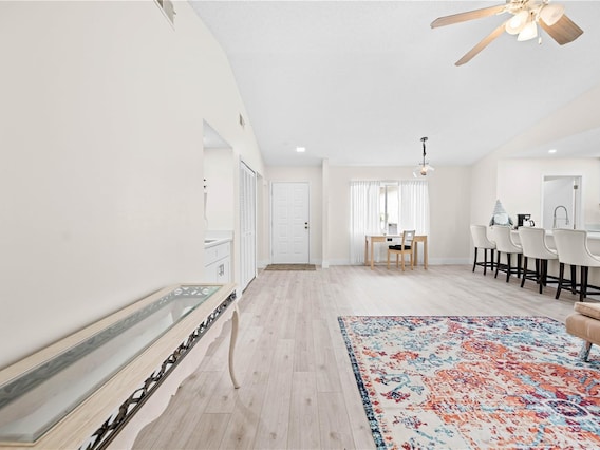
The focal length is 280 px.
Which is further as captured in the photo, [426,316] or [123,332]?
[426,316]

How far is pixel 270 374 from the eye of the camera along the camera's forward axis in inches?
81.5

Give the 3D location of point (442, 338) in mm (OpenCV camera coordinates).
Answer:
(1339, 1068, 2646)

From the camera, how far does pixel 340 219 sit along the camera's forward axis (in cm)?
691

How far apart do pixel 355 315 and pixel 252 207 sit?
9.02 ft

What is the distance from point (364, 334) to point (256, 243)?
3.21 metres

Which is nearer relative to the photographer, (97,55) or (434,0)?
(97,55)

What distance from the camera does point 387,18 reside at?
2.80m

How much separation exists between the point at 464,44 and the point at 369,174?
3.78m

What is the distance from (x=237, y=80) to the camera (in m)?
3.86

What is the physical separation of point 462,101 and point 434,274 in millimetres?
3223

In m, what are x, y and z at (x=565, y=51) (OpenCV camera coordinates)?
(3.21, -2.10, 3.38)

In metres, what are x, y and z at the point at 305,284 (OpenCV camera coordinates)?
(0.10, 1.03, 4.89)

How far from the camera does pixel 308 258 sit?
698 cm

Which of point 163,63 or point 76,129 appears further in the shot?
point 163,63

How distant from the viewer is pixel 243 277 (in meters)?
4.30

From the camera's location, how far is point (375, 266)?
6.61 meters

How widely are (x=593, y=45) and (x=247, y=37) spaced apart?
13.2 ft

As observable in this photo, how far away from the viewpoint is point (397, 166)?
6.87 meters

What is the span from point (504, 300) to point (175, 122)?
4.53 m

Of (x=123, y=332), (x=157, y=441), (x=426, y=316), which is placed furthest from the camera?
(x=426, y=316)

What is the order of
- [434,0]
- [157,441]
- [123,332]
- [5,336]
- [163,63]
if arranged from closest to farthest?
1. [5,336]
2. [123,332]
3. [157,441]
4. [163,63]
5. [434,0]

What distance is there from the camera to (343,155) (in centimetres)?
625
